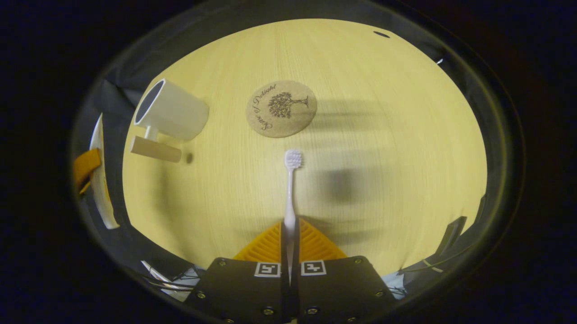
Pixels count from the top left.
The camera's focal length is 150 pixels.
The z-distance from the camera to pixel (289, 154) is 7 inches.
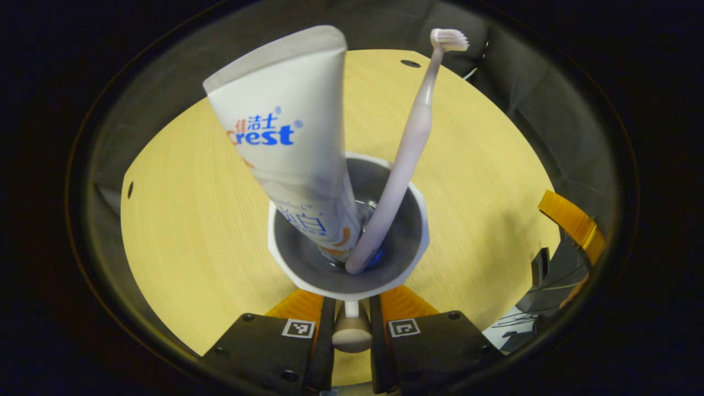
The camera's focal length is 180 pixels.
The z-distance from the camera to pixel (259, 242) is 7 inches.
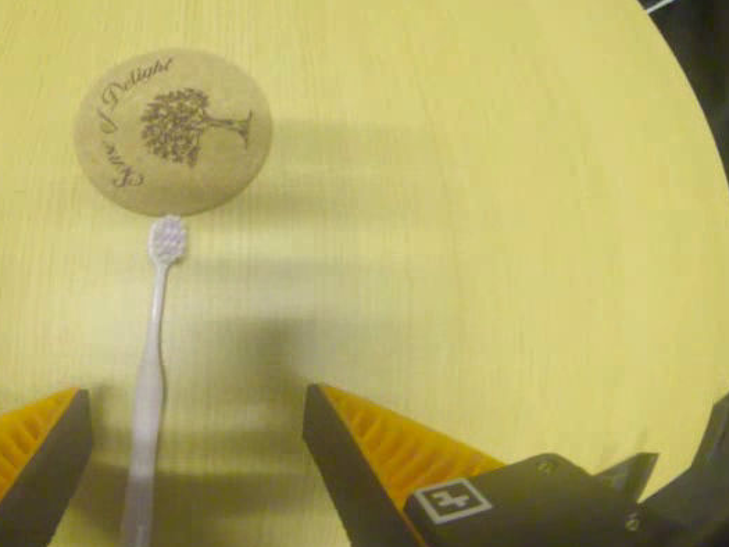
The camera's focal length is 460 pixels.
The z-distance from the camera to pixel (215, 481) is 7 inches.
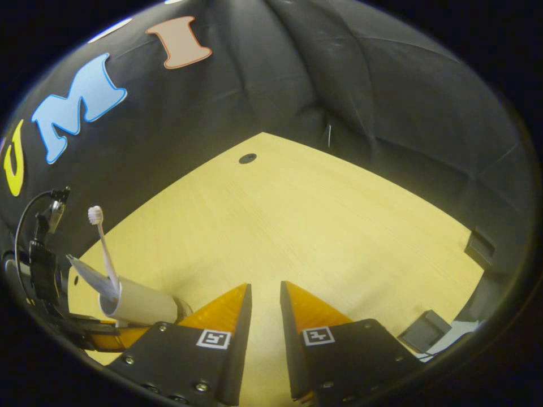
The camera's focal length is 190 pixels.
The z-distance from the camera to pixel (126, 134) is 15 inches.
